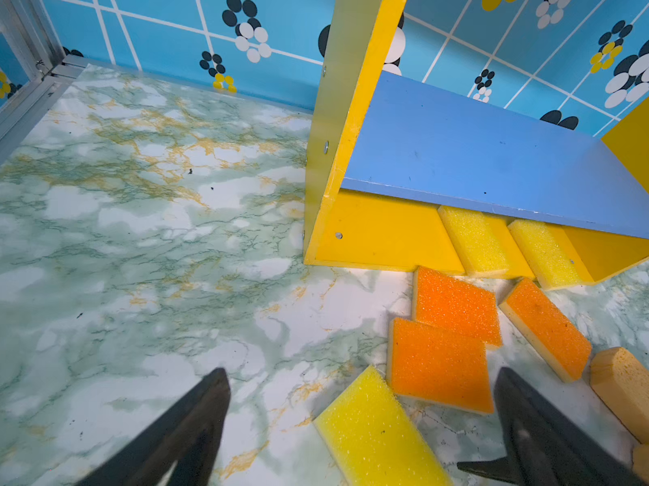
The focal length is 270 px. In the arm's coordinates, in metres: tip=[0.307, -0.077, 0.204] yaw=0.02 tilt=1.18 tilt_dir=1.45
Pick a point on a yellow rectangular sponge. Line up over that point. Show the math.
Yellow rectangular sponge: pixel (623, 382)
Where the gripper would land: (283, 434)
Error right in the picture ≈ 0.411 m
Error up in the picture ≈ 0.055 m
Picture right, in the arm's axes = (cos(yaw), sin(yaw)) = (cos(0.02), sin(0.02)) = (1.000, 0.020)
Picture up, in the arm's axes = (-sin(yaw), cos(yaw)) = (-0.020, 1.000)
Move = error right · picture right + error up · picture up = 0.411 · (1.000, 0.020) + 0.055 · (-0.020, 1.000) = (0.410, 0.063) m
Goal = tip + move = (0.307, -0.077) + (0.410, 0.063) = (0.717, -0.014) m
Length of the move = √(0.410² + 0.063²) = 0.415 m
Lined up before the move (within 0.02 m)? 0.415 ≥ 0.02, so no
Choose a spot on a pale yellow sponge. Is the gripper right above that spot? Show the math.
Pale yellow sponge: pixel (377, 446)
Where the gripper would land: (283, 434)
Error right in the picture ≈ 0.082 m
Error up in the picture ≈ -0.009 m
Picture right, in the arm's axes = (cos(yaw), sin(yaw)) = (cos(0.02), sin(0.02)) = (1.000, 0.020)
Picture up, in the arm's axes = (-sin(yaw), cos(yaw)) = (-0.020, 1.000)
Move = error right · picture right + error up · picture up = 0.082 · (1.000, 0.020) + (-0.009) · (-0.020, 1.000) = (0.082, -0.007) m
Goal = tip + move = (0.307, -0.077) + (0.082, -0.007) = (0.389, -0.084) m
Length of the move = √(0.082² + (-0.007)²) = 0.082 m
Lined up (within 0.02 m)? 0.082 ≥ 0.02, so no
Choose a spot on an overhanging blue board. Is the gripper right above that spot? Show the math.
Overhanging blue board: pixel (445, 149)
Where the gripper would land: (283, 434)
Error right in the picture ≈ 0.119 m
Error up in the picture ≈ 0.235 m
Picture right, in the arm's axes = (cos(yaw), sin(yaw)) = (cos(0.02), sin(0.02)) = (1.000, 0.020)
Picture up, in the arm's axes = (-sin(yaw), cos(yaw)) = (-0.020, 1.000)
Move = error right · picture right + error up · picture up = 0.119 · (1.000, 0.020) + 0.235 · (-0.020, 1.000) = (0.114, 0.237) m
Goal = tip + move = (0.307, -0.077) + (0.114, 0.237) = (0.421, 0.160) m
Length of the move = √(0.114² + 0.237²) = 0.263 m
Lined up (within 0.02 m)? 0.263 ≥ 0.02, so no
